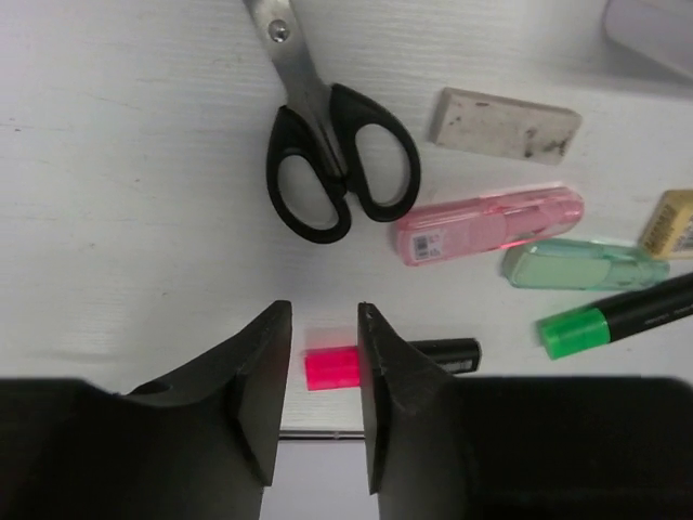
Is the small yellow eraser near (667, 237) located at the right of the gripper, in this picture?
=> Yes.
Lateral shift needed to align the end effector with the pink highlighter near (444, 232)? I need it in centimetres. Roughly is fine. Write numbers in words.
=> Right: five centimetres.
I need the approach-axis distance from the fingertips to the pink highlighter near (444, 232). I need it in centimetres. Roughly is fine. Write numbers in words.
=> Five centimetres.
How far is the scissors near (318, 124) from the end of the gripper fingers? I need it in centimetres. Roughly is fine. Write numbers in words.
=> Seven centimetres.
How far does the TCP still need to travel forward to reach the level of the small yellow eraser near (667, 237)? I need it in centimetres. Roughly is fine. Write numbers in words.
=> Six centimetres.
